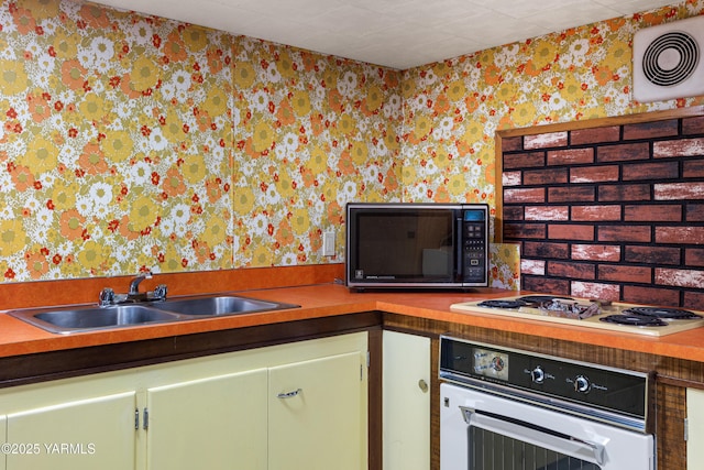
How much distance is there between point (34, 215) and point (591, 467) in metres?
1.94

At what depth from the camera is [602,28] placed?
240 centimetres

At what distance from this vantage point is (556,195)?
2551 mm

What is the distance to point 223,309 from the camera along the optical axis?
2459 millimetres

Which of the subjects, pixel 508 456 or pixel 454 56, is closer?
pixel 508 456

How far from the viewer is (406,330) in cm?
229

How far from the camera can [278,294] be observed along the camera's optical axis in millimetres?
2539

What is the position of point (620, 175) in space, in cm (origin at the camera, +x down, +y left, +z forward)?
(-23, -103, 234)

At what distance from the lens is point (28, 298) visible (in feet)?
6.86

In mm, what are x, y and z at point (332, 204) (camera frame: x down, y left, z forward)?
(-150, 94, 2977)

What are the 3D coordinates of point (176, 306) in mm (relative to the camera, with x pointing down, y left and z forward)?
(271, 666, 2320)

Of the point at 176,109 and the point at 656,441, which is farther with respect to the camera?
the point at 176,109

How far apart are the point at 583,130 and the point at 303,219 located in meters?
1.28

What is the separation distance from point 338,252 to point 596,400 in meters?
1.53

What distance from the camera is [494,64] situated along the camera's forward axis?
2.78m

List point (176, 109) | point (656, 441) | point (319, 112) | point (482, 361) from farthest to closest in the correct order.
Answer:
point (319, 112) → point (176, 109) → point (482, 361) → point (656, 441)

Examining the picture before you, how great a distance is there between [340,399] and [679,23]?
5.93 feet

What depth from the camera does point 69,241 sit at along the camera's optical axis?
7.16 ft

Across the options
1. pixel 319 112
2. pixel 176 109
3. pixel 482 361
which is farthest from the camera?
pixel 319 112

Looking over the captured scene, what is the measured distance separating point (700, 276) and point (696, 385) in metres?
0.74

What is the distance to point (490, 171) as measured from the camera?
2.80 metres

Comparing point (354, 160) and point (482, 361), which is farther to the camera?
point (354, 160)

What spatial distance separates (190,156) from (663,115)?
1.81 meters
